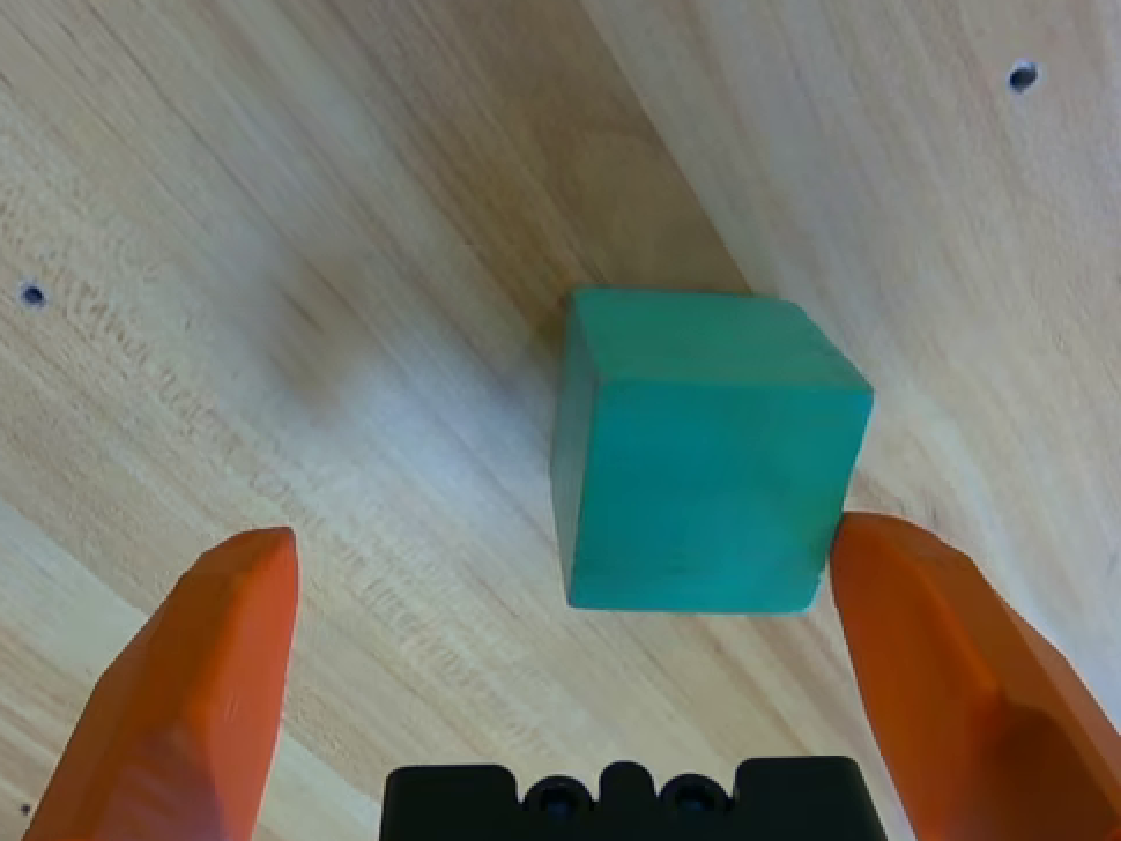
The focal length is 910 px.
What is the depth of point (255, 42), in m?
0.138
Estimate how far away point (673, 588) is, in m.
0.147
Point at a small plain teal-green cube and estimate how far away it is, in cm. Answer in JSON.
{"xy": [713, 414], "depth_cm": 13.1}
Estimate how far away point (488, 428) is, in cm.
17.4
